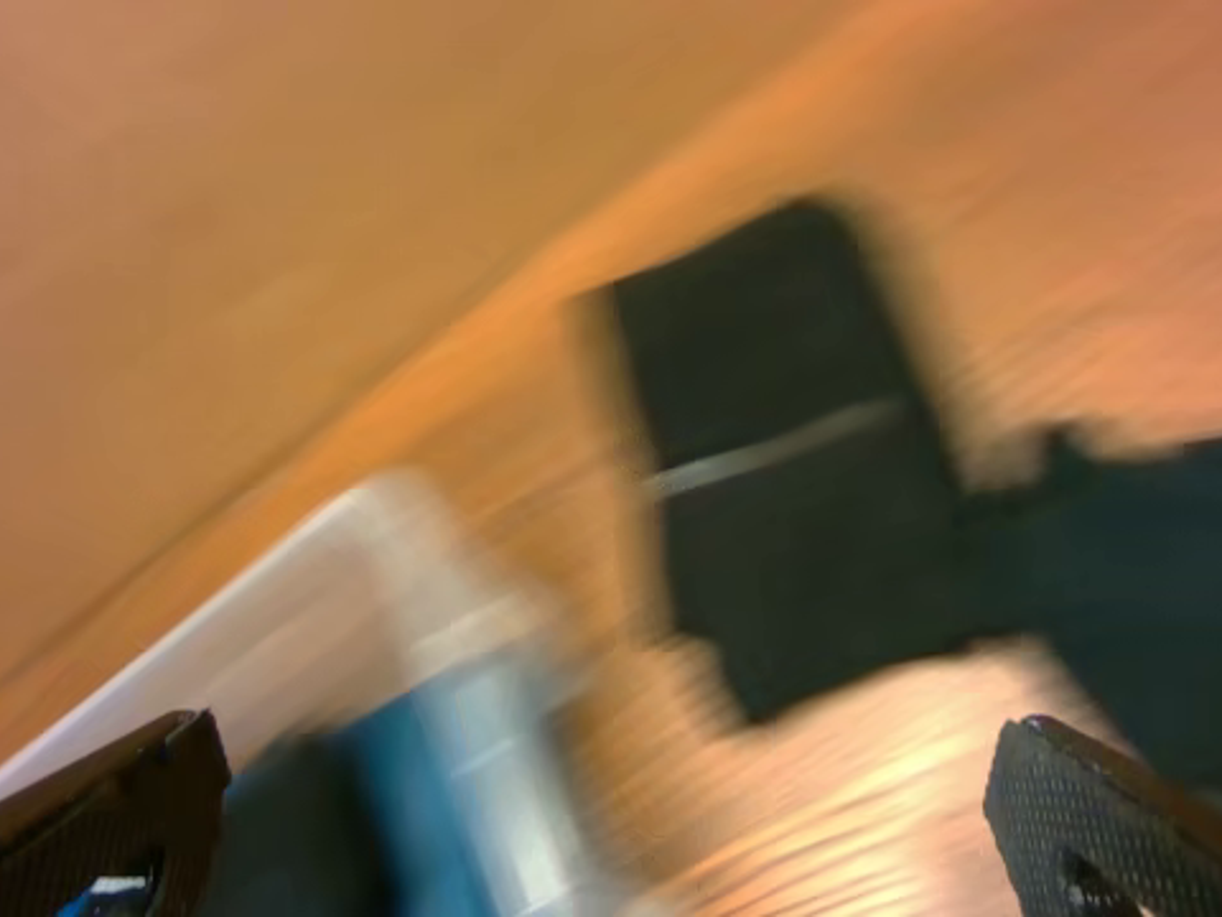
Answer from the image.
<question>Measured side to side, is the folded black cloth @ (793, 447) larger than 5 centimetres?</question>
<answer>yes</answer>
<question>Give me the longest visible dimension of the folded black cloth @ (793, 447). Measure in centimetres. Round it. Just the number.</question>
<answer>22</answer>
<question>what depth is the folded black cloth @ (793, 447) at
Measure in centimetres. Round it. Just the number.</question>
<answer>37</answer>
